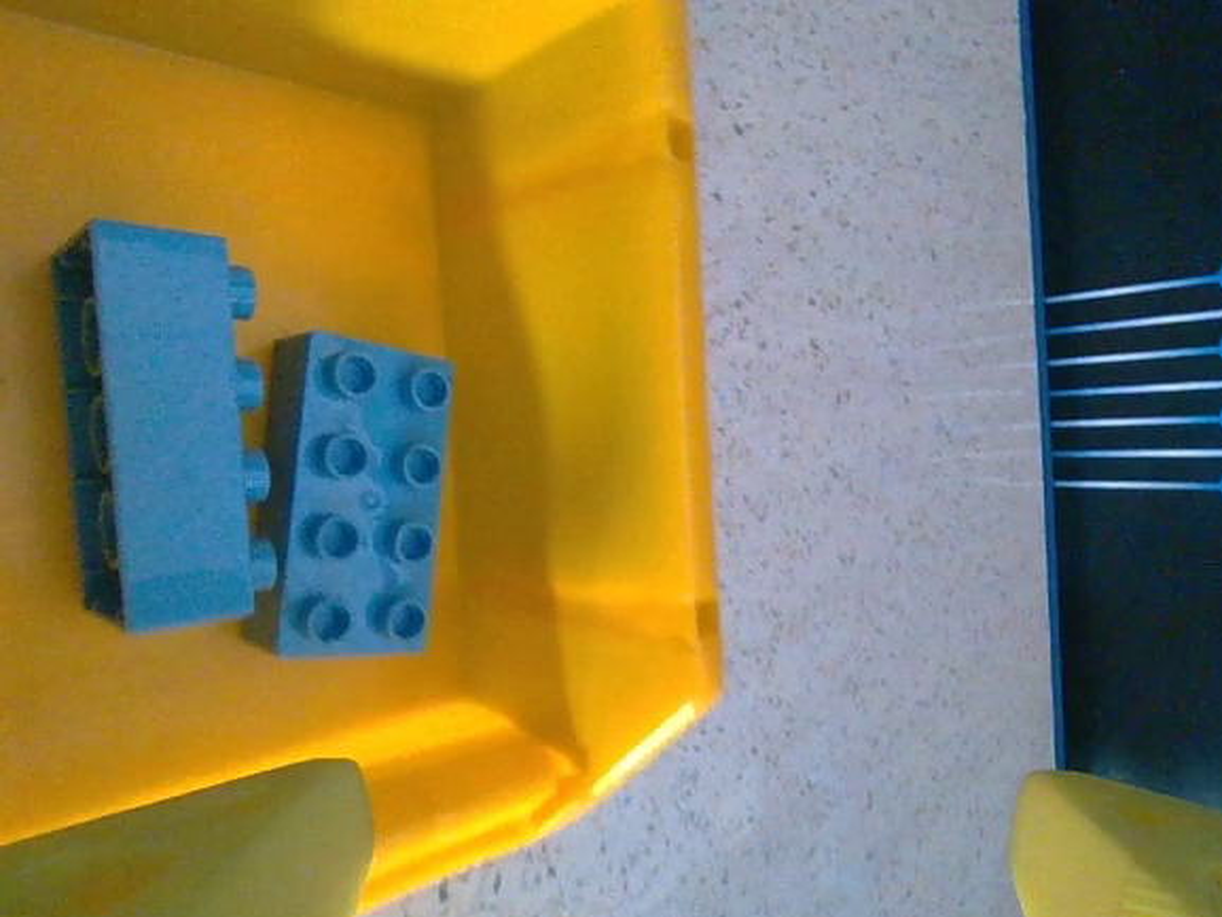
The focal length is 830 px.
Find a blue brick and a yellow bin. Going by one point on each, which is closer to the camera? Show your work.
Blue brick: at (361, 411), depth ≈ 16.5 cm
Yellow bin: at (458, 178), depth ≈ 18.7 cm
Depths: 16.5 < 18.7
Closer: blue brick
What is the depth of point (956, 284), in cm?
39.1
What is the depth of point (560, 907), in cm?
23.4
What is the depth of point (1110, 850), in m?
0.07
